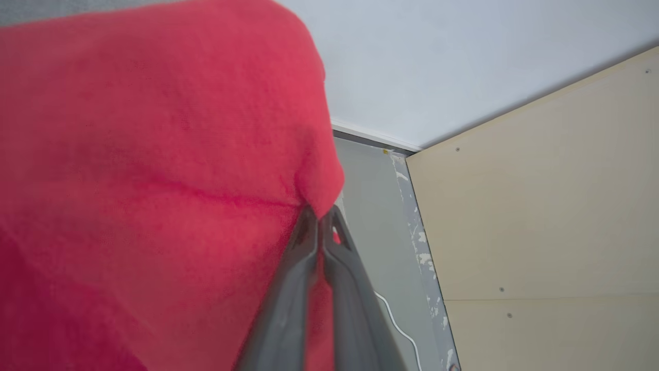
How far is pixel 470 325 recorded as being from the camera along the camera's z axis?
89.6cm

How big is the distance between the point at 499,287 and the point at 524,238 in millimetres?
183

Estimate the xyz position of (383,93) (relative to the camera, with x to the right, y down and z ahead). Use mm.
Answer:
(133, -283, 637)

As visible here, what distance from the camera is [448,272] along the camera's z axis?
96.0 centimetres

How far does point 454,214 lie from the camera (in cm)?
94.4

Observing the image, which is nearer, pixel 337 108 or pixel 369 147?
pixel 337 108

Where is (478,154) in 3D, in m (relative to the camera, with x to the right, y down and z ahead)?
(0.519, -0.178, 0.880)

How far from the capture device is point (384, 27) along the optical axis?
1.484 feet

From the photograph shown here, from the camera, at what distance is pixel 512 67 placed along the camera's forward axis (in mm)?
621

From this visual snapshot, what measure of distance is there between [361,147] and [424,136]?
0.778ft

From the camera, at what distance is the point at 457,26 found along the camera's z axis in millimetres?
477

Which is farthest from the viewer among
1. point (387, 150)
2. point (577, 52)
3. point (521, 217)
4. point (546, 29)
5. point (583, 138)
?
point (387, 150)

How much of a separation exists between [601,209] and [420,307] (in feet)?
1.881

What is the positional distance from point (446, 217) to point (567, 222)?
0.357 meters

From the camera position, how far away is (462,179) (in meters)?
0.921

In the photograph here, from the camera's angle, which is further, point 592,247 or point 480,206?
point 480,206

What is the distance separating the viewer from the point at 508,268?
2.652ft
